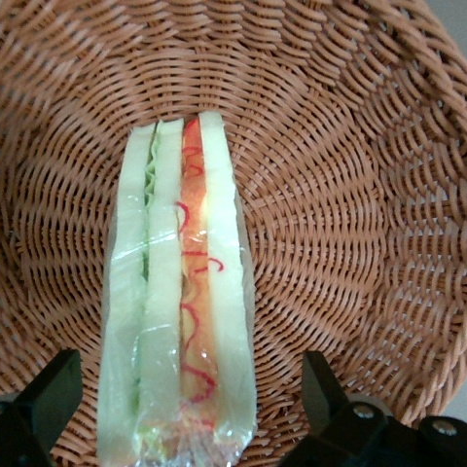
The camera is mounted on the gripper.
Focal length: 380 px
* **axial distance tip to the basket near (366, 143):** 6.1 centimetres
* **required lateral move for the basket near (366, 143):** right
* **Image vertical correction to aim the jaws at the basket near (366, 143):** up
